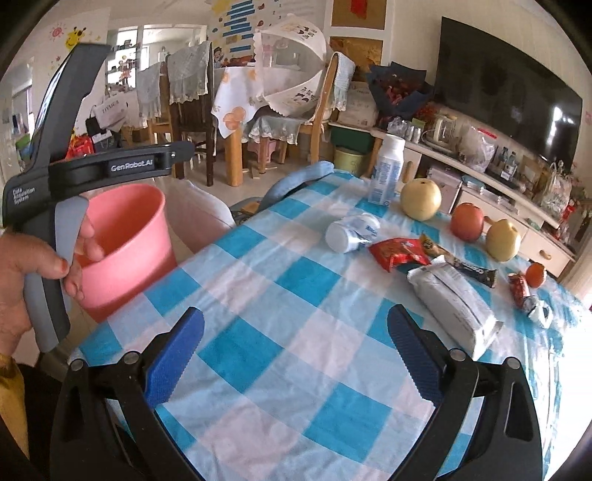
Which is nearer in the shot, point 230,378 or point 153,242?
point 230,378

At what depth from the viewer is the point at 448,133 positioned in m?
1.028

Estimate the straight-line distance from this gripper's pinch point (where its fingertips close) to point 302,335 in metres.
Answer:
0.081

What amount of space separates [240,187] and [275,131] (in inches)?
16.63

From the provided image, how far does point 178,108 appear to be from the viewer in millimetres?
1155

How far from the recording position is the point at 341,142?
142.6 cm

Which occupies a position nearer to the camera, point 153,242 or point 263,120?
point 153,242

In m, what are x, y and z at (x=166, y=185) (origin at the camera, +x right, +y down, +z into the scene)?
(-0.944, -0.425, 1.407)

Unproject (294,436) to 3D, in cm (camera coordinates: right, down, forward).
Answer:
(-0.3, 14.1, 12.3)

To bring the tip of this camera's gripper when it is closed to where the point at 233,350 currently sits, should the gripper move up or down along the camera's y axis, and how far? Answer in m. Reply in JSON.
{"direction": "down", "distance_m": 0.055}

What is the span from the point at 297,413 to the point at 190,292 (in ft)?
0.520

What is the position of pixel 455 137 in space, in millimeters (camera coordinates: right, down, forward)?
(950, -652, 1019)

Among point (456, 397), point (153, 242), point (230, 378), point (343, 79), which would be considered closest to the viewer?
point (456, 397)

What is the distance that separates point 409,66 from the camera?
3.387ft

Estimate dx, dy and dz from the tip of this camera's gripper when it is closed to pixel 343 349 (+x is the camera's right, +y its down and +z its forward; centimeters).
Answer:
(4.0, 5.8, 5.8)

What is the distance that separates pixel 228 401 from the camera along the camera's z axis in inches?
5.51

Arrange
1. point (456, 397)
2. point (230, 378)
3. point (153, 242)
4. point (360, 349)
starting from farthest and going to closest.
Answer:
point (153, 242) > point (360, 349) > point (230, 378) > point (456, 397)

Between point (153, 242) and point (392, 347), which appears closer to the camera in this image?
point (392, 347)

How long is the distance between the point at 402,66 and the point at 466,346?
5.423 ft

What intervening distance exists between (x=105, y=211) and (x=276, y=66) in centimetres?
134.2

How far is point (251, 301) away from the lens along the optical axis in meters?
0.220

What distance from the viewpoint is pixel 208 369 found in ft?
0.521

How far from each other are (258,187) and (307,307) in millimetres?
1291

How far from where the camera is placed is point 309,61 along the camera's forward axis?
3.342ft

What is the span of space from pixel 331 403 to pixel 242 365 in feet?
0.261

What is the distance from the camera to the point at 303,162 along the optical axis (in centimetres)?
181.5

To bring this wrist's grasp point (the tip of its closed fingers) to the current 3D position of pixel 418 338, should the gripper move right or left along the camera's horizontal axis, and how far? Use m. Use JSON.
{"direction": "right", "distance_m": 0.047}
